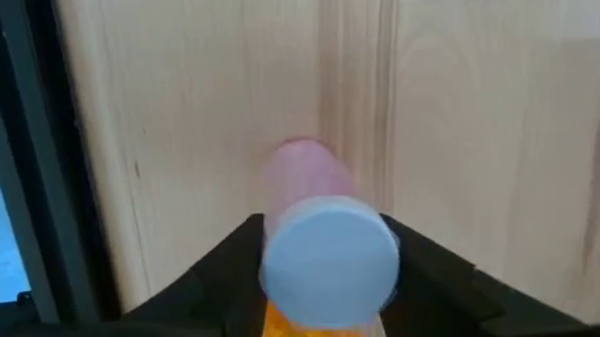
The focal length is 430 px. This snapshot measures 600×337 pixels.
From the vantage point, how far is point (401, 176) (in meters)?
0.151

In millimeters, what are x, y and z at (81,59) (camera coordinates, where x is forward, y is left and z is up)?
(125, 66, 33)

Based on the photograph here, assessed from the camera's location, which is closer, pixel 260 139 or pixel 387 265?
pixel 387 265

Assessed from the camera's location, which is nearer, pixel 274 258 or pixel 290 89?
pixel 274 258

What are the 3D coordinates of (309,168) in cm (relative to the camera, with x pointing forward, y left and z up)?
(11.6, -0.3, 0.0)

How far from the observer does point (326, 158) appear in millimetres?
132

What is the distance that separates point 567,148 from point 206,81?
0.130 metres

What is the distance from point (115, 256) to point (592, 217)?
181 millimetres

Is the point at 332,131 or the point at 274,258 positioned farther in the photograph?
the point at 332,131

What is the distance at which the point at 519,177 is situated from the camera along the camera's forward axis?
0.516ft

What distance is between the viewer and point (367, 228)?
79 mm

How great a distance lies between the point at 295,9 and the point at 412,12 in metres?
0.036

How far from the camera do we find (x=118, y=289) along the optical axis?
155mm

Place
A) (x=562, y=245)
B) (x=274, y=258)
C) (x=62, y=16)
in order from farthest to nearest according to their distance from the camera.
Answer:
(x=562, y=245) > (x=62, y=16) > (x=274, y=258)

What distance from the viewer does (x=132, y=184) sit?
141 mm

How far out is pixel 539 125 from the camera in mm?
151

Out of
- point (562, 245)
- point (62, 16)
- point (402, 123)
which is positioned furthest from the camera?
point (562, 245)

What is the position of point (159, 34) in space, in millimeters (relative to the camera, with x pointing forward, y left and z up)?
(125, 42, 40)

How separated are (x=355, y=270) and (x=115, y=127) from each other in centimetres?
9.2

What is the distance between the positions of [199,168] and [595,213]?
15.1 centimetres

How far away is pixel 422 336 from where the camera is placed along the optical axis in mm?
83

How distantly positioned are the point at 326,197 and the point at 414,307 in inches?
1.16

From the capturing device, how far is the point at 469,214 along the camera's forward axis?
16.0 cm
